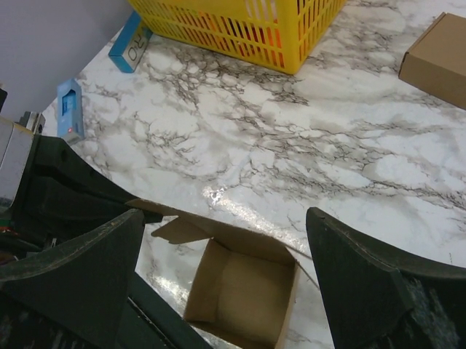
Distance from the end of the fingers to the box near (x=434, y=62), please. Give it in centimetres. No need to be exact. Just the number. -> 41
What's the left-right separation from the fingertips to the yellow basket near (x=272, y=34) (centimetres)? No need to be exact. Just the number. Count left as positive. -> -7
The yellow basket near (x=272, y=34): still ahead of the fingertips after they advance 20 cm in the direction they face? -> yes
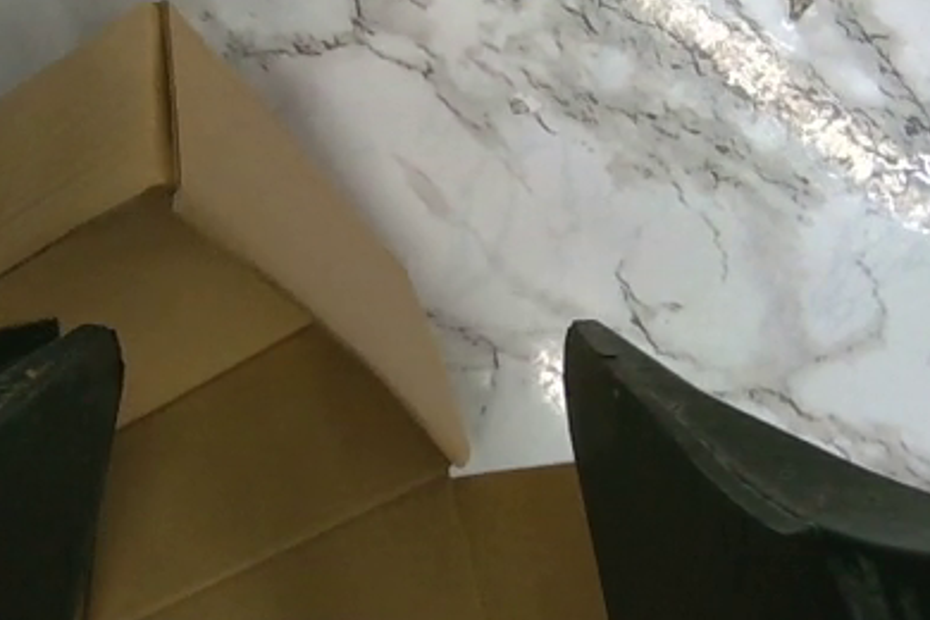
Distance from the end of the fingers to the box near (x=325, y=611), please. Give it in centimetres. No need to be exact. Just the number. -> 8
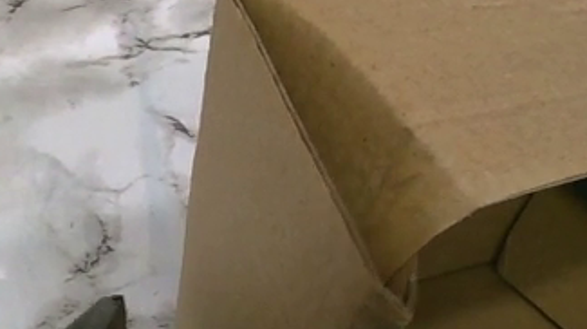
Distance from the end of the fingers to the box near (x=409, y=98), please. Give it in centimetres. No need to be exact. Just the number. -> 8
